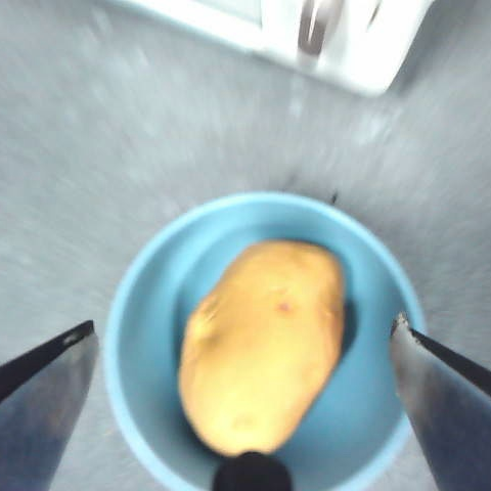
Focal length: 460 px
Q: If the robot picked up the blue bowl at pixel <353, 430>, which horizontal direction would it need to carry it to reach the potato?
A: Left.
Q: I'm curious, is the potato wider than 3 cm?
A: Yes.
Q: Within the camera frame, is the potato situated up or down from the blue bowl at pixel <353, 430>?
A: Up.
